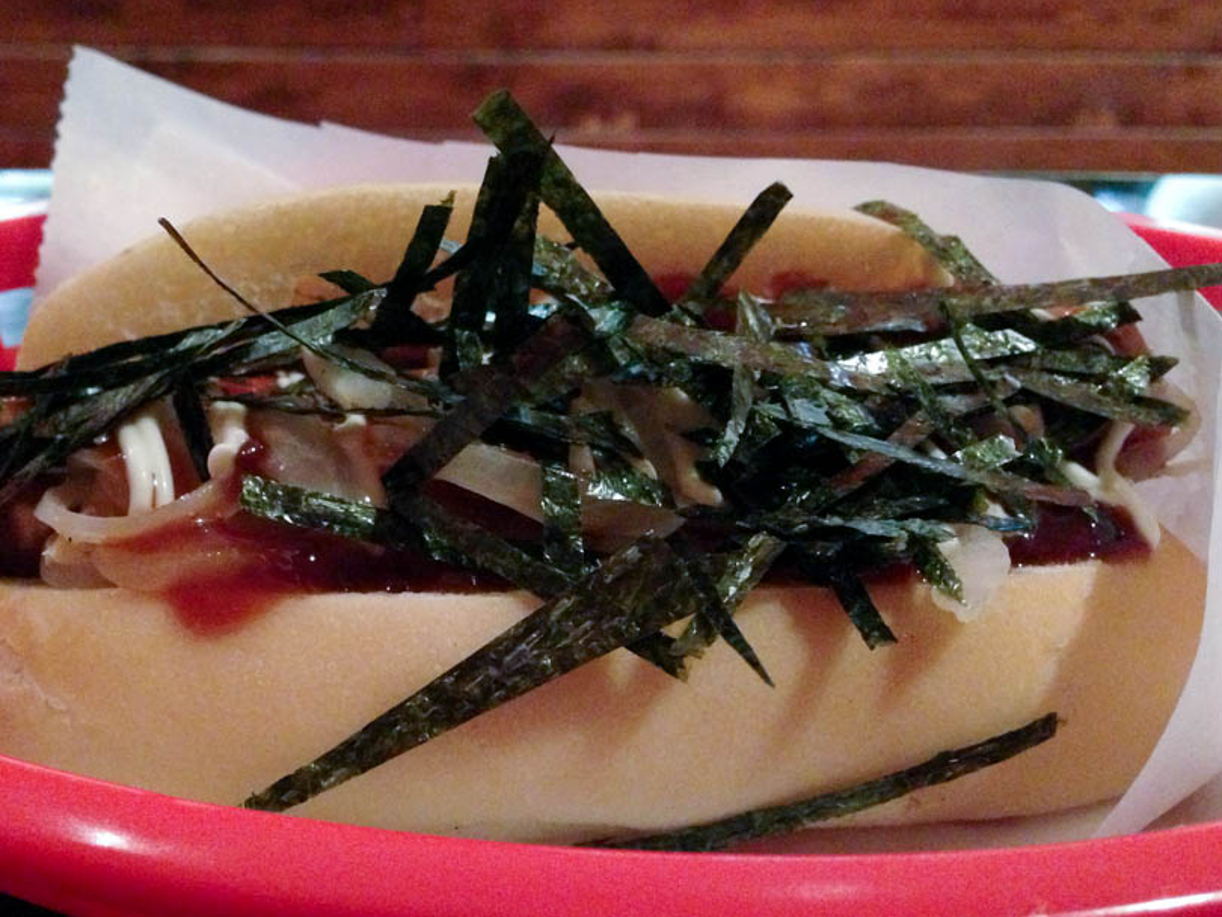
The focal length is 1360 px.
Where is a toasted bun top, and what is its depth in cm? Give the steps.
Position in the image: (380, 237)
Edge pixels: (41, 305), (924, 252)
Size in pixels = sqrt((924 - 41)**2 + (305 - 252)**2) = 885 px
Actual size ~ 11.5 cm
Distance = focal length * actual size / size in pixels = 1360 * 11.5 / 885 = 17.7 cm
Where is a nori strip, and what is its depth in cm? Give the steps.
Position in the image: (838, 800)
Edge pixels: (580, 845), (1055, 732)
Size in pixels = sqrt((1055 - 580)**2 + (845 - 732)**2) = 488 px
Actual size ~ 5.5 cm
Distance = focal length * actual size / size in pixels = 1360 * 5.5 / 488 = 15.3 cm
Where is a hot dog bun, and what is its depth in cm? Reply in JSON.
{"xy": [599, 711], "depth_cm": 15.1}
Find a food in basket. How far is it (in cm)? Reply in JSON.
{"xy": [555, 518], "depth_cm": 14.9}
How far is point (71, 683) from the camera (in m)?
0.15
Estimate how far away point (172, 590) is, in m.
0.15
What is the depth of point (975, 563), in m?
0.15
